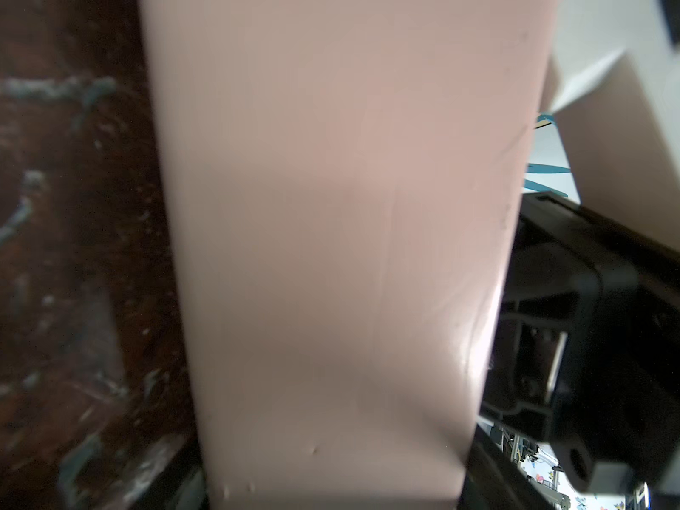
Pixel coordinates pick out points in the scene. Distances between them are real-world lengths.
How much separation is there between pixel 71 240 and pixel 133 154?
22 millimetres

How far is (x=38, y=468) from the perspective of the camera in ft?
0.199

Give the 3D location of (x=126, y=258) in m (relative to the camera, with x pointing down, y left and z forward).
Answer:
(0.001, 0.051, 0.068)

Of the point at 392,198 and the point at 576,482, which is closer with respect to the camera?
the point at 392,198

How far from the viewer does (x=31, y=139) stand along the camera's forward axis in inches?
2.10

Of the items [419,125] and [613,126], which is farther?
[613,126]

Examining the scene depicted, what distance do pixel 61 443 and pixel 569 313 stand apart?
5.07 inches

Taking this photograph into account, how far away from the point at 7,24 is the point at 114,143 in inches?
0.85

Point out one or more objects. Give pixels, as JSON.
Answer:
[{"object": "case", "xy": [330, 264]}]

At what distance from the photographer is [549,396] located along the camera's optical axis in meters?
0.092

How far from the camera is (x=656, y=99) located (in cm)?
6.1

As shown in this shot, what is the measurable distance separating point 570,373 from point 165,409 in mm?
120

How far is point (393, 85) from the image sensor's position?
0.158 feet

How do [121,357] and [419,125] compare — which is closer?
[419,125]

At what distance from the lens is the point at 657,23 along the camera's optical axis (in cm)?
5.7

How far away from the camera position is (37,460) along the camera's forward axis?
6.0cm

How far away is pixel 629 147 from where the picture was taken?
0.074 meters

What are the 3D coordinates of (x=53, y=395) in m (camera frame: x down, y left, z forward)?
(0.028, 0.061, 0.061)
